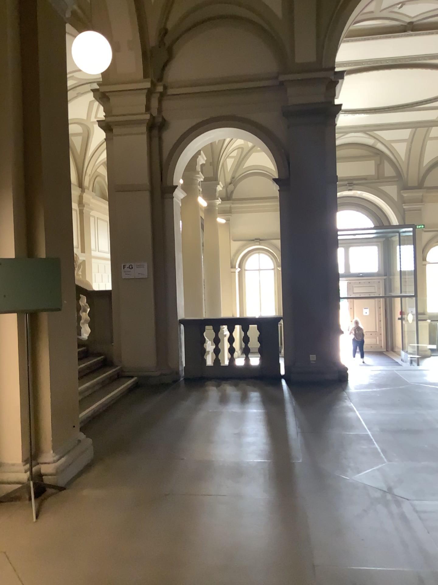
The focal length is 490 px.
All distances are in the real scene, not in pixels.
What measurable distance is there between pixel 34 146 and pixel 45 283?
1.14m

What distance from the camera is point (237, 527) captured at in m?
3.09

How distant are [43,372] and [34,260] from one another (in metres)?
0.87

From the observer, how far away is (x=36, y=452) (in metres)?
3.81

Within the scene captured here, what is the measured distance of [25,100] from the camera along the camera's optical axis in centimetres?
383

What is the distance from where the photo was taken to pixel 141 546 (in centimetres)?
290

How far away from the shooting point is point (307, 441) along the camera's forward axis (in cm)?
462

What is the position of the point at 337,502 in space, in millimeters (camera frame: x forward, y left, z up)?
(3379, -833, -1507)

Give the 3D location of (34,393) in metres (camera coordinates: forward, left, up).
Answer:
(3.76, 1.42, -0.83)

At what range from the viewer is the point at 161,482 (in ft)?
12.5

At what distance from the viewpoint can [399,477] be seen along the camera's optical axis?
3.76m

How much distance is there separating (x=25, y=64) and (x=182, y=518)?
141 inches

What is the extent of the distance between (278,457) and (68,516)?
1.82m

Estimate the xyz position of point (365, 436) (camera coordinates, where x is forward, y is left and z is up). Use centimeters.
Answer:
(468, -142, -145)

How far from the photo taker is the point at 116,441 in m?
4.78

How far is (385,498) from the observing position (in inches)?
135
